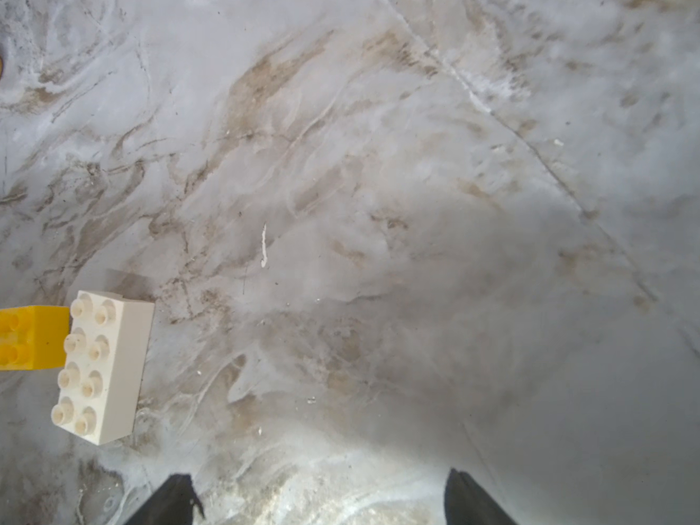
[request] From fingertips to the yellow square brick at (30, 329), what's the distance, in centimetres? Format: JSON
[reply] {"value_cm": 18.3}
